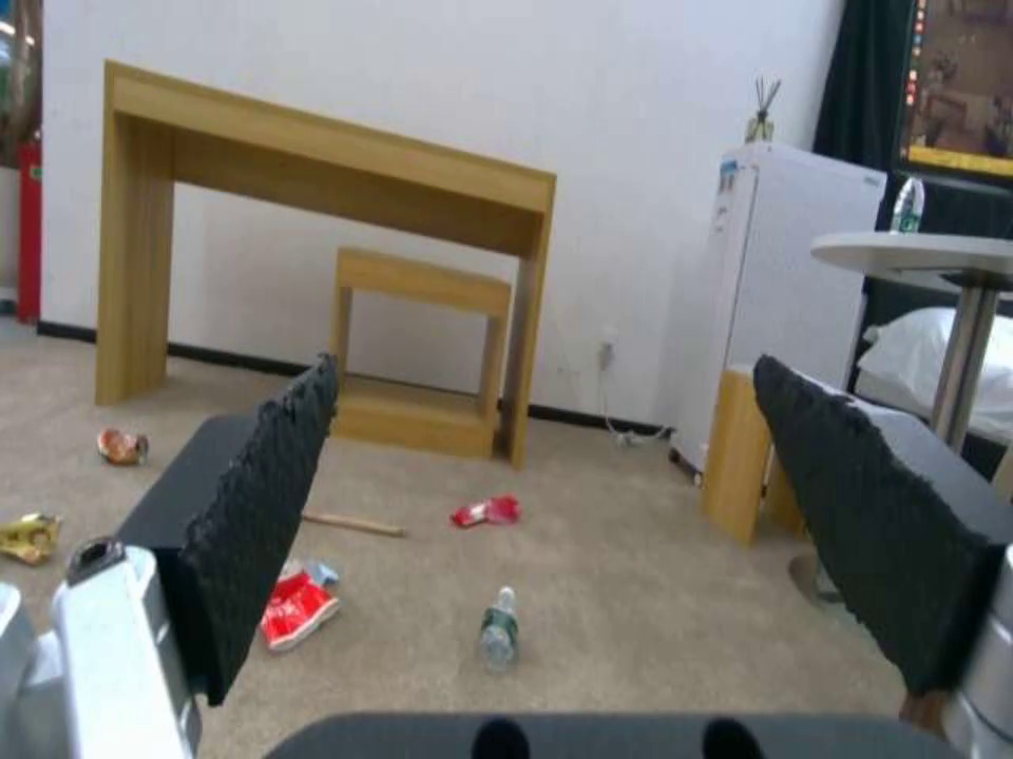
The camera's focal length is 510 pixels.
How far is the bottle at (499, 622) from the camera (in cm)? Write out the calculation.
True size ≈ 13.8 cm
Edges: (499, 590), (499, 666)
Apparent size = 666 - 590 = 76 px
Distance from the camera = focal length * true size / apparent size = 510 * 13.8 / 76 = 92.6 cm
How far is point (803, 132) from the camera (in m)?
2.400
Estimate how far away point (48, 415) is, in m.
1.383
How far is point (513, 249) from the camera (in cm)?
198.3
